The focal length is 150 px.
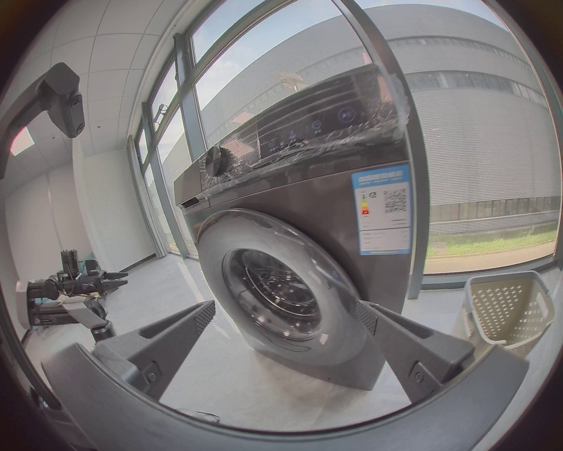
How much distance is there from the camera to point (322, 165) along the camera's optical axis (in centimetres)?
17.7

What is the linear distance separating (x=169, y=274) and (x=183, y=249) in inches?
21.35

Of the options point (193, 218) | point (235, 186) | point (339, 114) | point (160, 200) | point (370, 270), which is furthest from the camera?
point (160, 200)

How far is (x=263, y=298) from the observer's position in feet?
1.61

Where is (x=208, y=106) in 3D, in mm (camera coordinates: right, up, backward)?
(-659, 1066, -1065)

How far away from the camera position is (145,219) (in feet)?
8.74

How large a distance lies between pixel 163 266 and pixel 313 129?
3.09 m

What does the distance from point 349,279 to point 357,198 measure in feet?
0.41

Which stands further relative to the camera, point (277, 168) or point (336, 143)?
point (277, 168)

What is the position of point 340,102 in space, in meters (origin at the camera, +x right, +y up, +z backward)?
(0.066, 0.139, -0.138)

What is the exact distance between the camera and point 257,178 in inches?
9.19

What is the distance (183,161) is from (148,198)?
2023 mm

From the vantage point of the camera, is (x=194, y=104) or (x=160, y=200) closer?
(x=194, y=104)

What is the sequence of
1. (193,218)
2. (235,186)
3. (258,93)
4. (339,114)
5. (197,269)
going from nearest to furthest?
(339,114) < (235,186) < (193,218) < (258,93) < (197,269)

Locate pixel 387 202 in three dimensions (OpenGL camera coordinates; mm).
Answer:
(122, 27, -155)

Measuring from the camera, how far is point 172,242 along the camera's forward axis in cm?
267.1

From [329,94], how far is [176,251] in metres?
3.43

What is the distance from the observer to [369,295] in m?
0.21

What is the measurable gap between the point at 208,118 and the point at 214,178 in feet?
4.27

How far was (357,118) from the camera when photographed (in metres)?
0.13

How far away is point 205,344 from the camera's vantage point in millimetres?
699

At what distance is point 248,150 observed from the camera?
0.22 meters

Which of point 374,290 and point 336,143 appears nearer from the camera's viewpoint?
point 336,143
